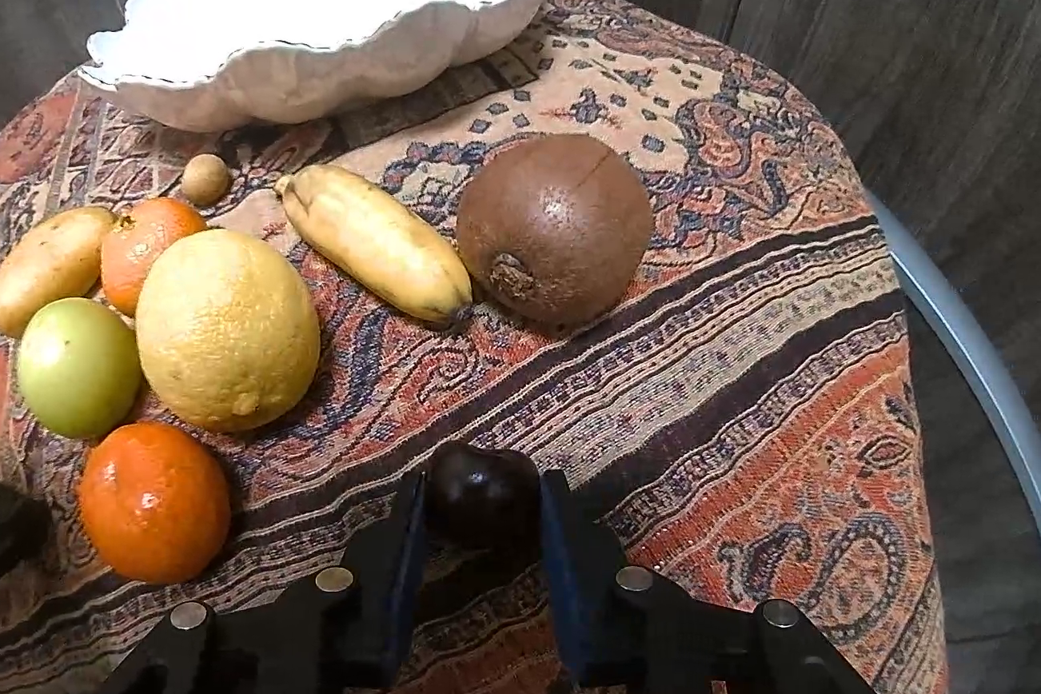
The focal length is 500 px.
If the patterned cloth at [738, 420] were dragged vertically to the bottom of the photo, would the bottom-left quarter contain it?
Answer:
No
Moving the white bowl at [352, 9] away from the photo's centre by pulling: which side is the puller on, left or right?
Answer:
Left
